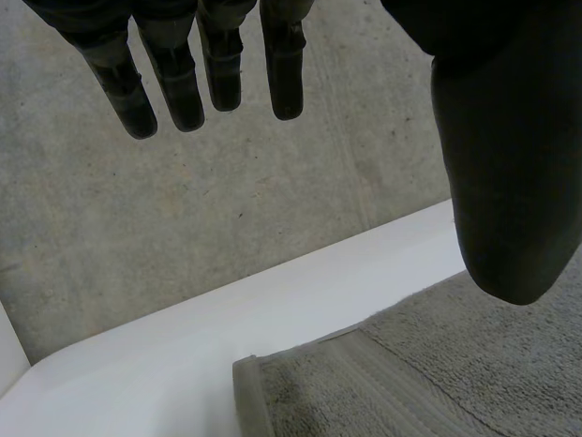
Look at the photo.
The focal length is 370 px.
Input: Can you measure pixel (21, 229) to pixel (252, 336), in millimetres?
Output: 378
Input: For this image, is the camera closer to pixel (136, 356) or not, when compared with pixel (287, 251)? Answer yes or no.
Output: yes
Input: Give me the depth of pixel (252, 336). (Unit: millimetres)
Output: 405
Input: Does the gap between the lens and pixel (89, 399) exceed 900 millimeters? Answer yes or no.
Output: no
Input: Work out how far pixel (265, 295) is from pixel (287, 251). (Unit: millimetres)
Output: 132
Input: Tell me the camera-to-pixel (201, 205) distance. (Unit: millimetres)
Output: 585
